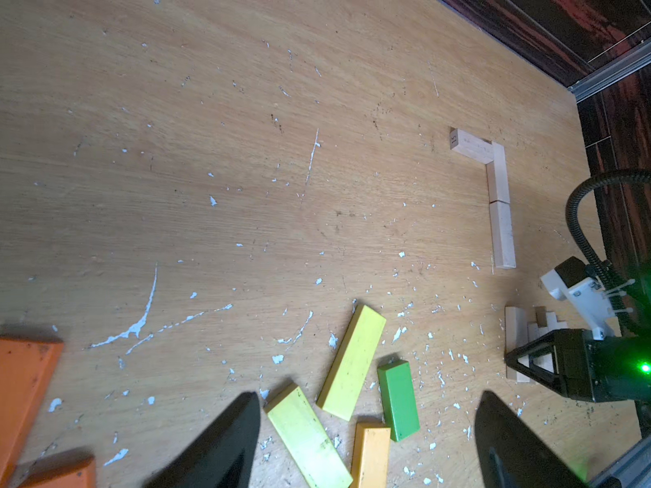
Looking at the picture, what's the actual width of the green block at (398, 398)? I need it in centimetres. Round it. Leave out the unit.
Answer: 3
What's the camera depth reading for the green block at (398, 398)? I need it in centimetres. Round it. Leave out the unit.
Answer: 26
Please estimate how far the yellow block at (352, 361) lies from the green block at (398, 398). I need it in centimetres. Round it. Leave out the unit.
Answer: 6
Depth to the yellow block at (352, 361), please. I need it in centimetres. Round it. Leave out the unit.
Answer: 25
